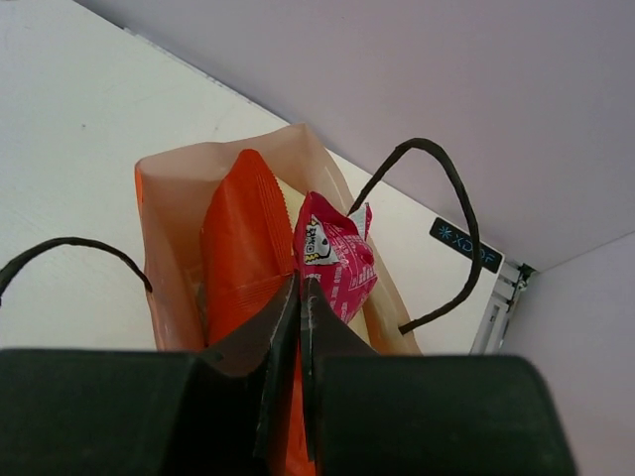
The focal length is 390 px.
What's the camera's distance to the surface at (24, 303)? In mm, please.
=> 428 millimeters.
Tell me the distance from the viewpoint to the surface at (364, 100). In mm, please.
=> That's 480 millimeters.
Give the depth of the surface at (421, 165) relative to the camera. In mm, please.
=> I'd say 514 millimeters.
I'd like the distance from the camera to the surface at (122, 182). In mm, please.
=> Estimated at 500 millimeters.
